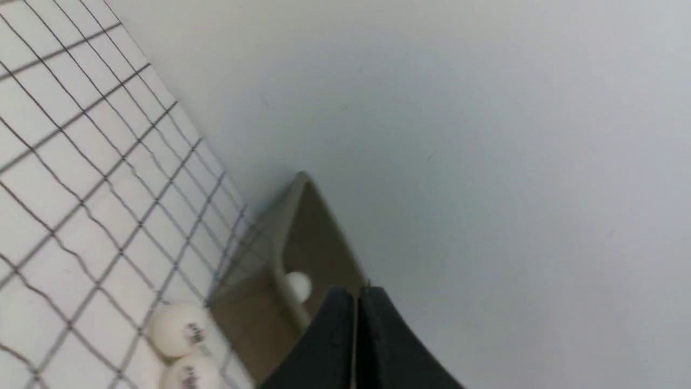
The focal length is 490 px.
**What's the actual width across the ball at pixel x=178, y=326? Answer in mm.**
around 38 millimetres

